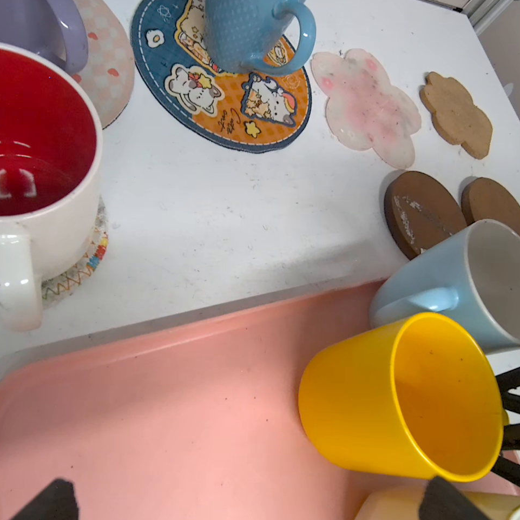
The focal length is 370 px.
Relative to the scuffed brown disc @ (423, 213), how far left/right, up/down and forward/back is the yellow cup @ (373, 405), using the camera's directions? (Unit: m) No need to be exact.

0.12 m left, 0.13 m down and 0.18 m back

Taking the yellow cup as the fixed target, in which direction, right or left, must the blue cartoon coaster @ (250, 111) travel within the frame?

Right

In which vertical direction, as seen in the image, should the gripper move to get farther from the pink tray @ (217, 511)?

Up

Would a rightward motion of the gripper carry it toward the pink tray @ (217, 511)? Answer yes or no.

No

